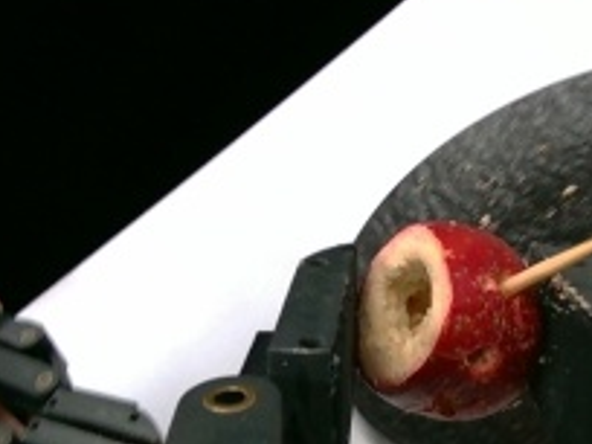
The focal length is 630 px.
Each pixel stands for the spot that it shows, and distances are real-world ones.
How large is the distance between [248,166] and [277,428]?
0.482 meters

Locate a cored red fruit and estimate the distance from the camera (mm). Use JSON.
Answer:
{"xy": [436, 306], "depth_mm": 85}

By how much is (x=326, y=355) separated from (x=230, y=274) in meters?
0.344

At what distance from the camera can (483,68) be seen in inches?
16.35

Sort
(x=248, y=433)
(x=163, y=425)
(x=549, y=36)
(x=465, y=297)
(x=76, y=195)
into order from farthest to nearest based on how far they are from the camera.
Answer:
(x=76, y=195) → (x=549, y=36) → (x=163, y=425) → (x=465, y=297) → (x=248, y=433)

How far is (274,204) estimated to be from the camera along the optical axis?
452mm

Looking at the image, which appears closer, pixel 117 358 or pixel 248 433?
pixel 248 433

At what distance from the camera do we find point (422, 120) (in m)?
0.414

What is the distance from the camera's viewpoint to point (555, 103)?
289mm

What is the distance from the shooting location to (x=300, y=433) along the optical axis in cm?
7.1

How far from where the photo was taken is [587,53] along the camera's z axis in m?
0.349

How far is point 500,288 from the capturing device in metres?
0.083

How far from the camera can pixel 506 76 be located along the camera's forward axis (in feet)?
1.269

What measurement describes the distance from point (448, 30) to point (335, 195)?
0.658 feet

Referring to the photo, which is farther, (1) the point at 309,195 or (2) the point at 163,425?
(1) the point at 309,195

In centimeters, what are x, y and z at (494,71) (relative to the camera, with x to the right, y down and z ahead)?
(13.0, -9.9, 40.3)

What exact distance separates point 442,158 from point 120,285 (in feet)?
0.967

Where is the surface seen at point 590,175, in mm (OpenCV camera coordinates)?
(124, -20, 251)
